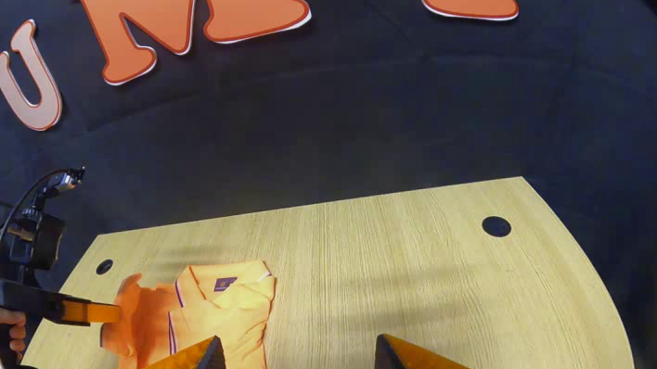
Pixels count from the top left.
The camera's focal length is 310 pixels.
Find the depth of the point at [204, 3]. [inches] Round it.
12 in
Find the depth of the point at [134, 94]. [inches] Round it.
16 in
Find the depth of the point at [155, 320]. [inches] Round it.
15 in
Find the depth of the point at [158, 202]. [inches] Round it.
23 in
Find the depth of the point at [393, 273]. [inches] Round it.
15 in
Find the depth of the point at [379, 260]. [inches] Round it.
17 in
